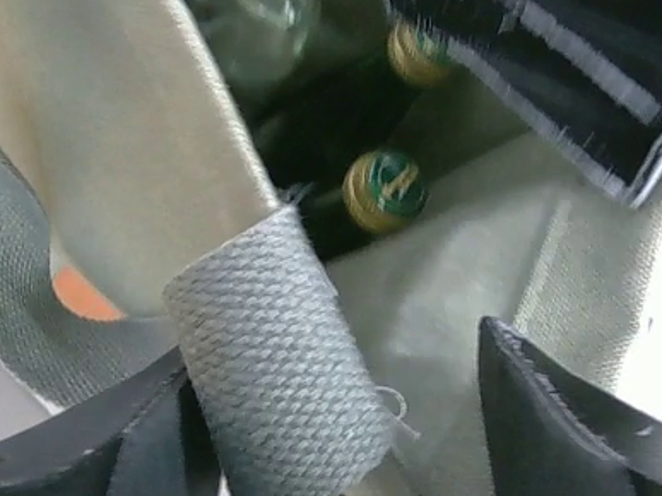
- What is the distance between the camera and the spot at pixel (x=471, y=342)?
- 0.154 metres.
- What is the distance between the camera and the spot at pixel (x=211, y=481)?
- 0.124 metres.
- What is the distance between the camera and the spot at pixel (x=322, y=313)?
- 0.106 metres.
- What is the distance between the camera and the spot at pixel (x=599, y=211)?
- 0.151 metres.
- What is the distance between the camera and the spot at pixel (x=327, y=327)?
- 0.106 metres.
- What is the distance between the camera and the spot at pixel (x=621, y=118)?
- 0.139 metres.
